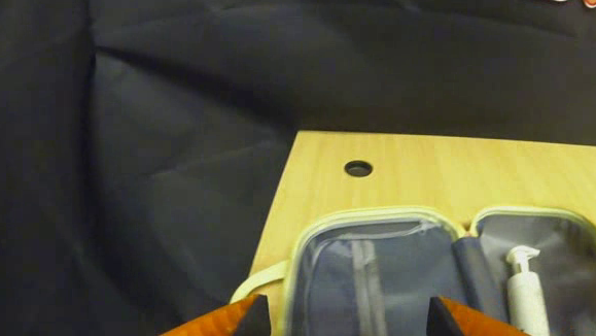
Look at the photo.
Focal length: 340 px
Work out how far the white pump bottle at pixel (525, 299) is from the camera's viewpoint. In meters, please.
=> About 0.33 meters from the camera.
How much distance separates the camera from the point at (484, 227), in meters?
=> 0.43 meters from the camera.
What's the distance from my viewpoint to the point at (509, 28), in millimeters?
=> 451 millimeters or so.
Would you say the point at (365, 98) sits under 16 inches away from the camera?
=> No.
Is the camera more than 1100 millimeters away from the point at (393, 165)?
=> No.
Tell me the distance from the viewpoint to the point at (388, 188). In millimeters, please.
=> About 592 millimeters from the camera.
